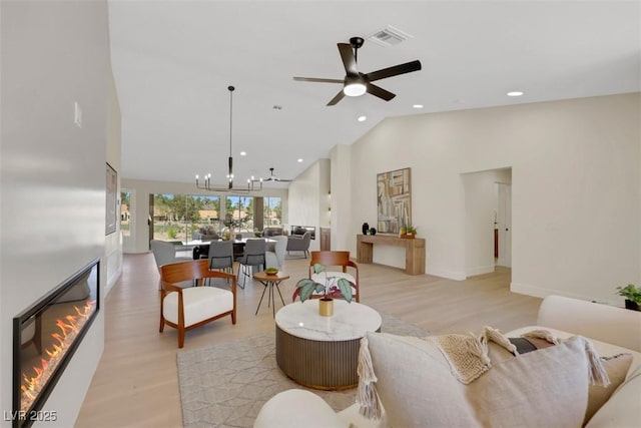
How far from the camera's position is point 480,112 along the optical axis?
5.50m

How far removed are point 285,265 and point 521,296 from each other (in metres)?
5.17

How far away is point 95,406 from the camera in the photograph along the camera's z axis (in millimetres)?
2062

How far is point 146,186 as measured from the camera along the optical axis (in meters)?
9.84

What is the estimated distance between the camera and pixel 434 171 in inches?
249

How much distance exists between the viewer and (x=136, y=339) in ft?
10.2

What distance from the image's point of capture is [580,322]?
2145 millimetres

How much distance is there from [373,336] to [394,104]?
18.2 ft

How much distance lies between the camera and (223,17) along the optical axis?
3086 millimetres

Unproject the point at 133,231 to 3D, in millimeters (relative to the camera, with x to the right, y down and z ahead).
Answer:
(-6163, 562, 9633)

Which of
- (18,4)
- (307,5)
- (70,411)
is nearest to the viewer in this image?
(18,4)

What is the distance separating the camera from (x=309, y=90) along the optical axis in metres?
5.41

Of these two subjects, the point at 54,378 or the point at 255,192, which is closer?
the point at 54,378

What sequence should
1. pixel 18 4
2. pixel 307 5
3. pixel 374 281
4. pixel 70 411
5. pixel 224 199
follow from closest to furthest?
pixel 18 4 → pixel 70 411 → pixel 307 5 → pixel 374 281 → pixel 224 199

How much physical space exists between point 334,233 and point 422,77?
5.03 metres

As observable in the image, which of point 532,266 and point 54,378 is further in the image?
point 532,266

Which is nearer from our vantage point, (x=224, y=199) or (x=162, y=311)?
(x=162, y=311)

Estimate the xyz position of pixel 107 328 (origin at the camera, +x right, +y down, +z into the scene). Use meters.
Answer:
(-2.48, 1.33, 3.40)

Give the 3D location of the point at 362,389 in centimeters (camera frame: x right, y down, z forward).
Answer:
(13, 53, 88)

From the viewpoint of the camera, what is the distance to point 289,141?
8102 millimetres

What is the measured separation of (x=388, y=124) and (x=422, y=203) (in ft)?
7.36

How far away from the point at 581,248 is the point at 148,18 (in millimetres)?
6388

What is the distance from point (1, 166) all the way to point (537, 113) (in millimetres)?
6133
